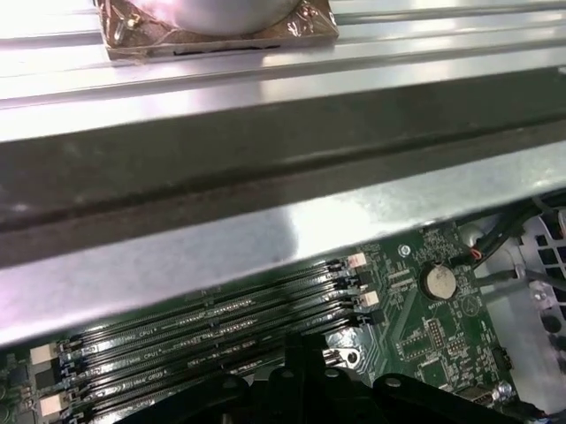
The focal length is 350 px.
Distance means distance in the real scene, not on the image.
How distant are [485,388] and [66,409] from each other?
0.211 metres

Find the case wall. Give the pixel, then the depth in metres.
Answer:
(265, 238), 0.038 metres

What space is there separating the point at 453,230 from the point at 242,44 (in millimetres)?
185

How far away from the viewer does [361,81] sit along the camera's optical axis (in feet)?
0.849

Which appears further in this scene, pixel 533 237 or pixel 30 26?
pixel 533 237

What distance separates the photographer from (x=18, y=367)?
152mm

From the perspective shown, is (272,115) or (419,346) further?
(419,346)

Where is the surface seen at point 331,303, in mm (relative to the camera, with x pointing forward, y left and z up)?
(189, -27, -47)

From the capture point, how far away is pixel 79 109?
20.7cm

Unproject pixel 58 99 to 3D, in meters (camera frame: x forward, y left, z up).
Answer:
(0.205, 0.131, 0.069)

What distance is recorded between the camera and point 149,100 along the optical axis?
0.219 meters

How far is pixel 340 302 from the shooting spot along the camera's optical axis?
0.623 ft

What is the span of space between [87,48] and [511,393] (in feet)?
1.088

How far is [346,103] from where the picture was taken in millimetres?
43

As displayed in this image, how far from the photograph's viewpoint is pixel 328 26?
0.818 ft

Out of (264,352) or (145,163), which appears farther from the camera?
(264,352)

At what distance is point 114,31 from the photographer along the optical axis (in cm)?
21.2

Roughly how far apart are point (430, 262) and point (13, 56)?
27.6cm
